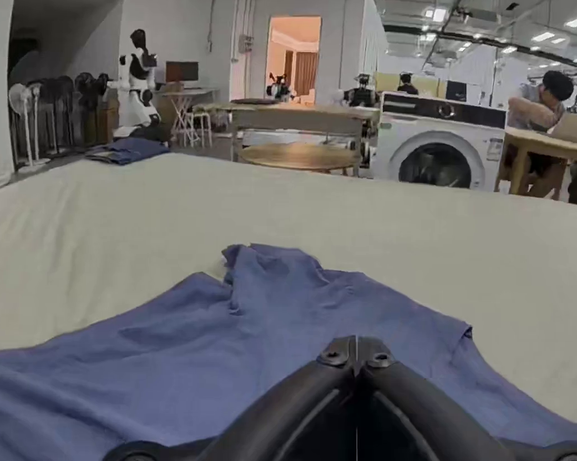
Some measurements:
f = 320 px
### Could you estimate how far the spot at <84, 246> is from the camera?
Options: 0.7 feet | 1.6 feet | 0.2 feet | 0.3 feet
1.6 feet

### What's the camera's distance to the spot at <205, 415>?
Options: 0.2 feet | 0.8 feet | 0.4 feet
0.8 feet

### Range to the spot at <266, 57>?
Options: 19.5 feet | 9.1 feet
19.5 feet

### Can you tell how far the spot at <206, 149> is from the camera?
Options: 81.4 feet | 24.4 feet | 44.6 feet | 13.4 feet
13.4 feet

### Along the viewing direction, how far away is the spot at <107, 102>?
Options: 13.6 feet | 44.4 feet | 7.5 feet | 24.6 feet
13.6 feet

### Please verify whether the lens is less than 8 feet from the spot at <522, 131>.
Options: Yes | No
Yes

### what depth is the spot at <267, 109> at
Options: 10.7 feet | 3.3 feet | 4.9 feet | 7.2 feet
4.9 feet

